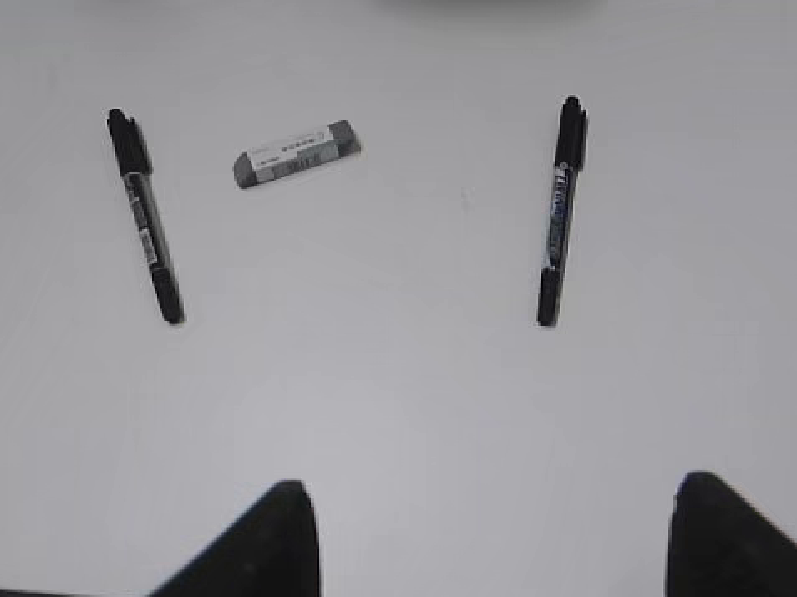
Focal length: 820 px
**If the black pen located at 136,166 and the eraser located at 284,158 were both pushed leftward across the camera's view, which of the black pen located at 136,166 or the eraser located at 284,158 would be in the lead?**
the black pen

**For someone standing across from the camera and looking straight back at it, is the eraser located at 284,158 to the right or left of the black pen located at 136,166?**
left

